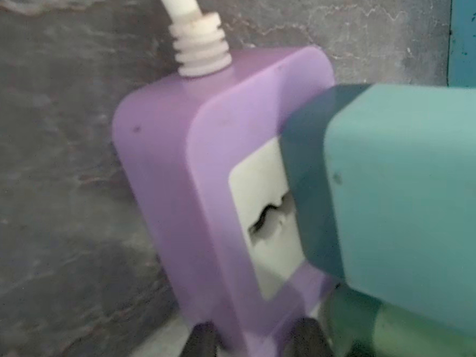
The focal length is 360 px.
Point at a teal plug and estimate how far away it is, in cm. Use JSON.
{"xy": [434, 204], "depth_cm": 6.2}
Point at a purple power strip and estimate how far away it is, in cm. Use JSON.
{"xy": [170, 164], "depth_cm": 7.1}
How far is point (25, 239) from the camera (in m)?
0.08
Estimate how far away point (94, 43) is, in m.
0.08
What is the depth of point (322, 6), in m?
0.14
